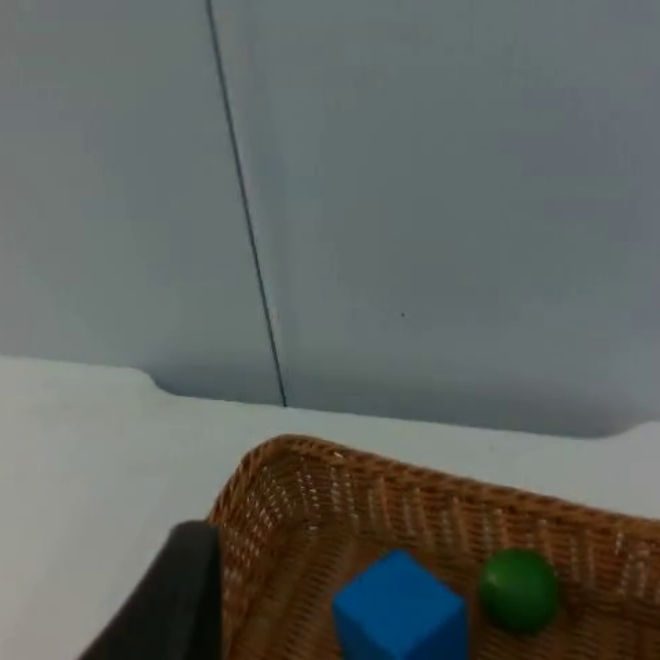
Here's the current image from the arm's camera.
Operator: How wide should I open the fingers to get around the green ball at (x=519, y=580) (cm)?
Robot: roughly 4.1 cm
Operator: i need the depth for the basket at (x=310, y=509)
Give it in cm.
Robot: roughly 56.4 cm
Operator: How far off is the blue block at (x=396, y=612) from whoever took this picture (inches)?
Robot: roughly 17.2 in
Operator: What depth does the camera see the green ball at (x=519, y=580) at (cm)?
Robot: roughly 46.0 cm
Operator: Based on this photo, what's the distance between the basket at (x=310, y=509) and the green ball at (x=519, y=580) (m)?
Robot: roughly 0.150 m
